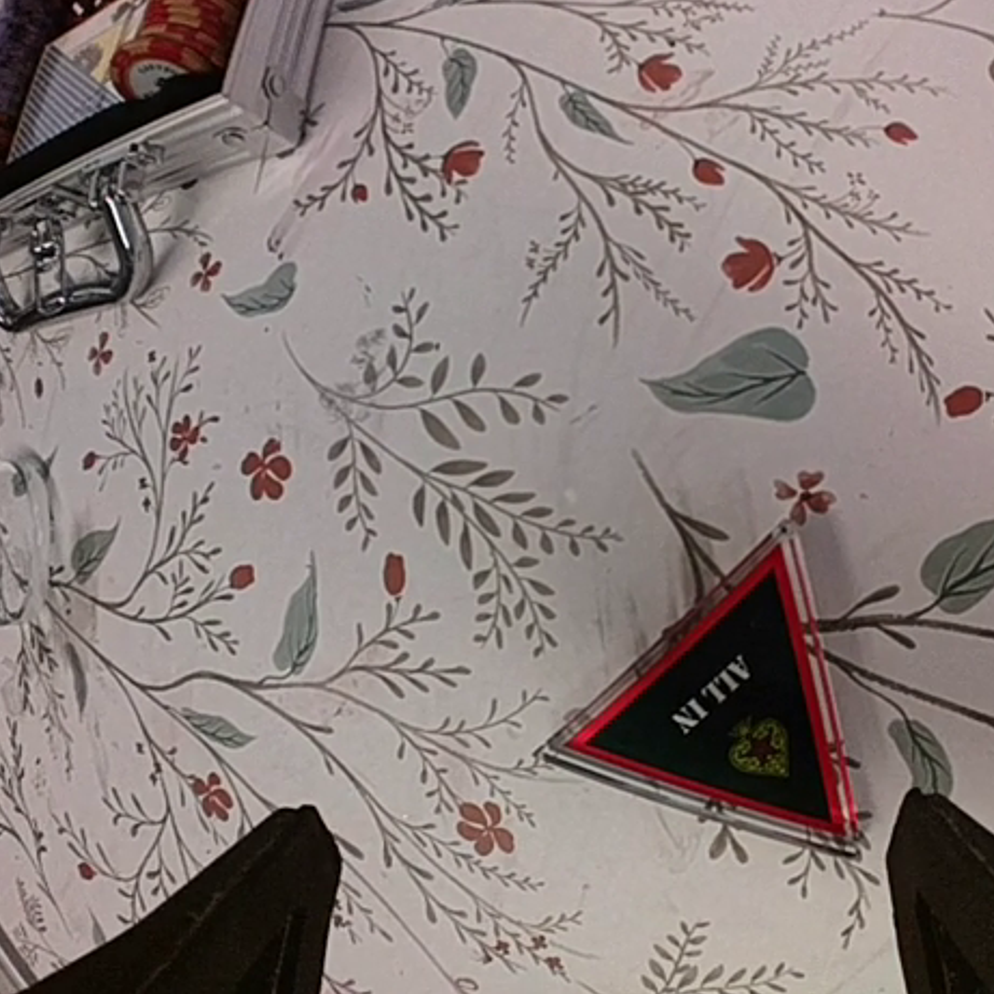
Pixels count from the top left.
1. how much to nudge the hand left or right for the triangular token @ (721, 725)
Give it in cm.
2.3 centimetres to the right
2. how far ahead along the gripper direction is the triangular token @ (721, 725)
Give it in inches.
around 1.6 inches
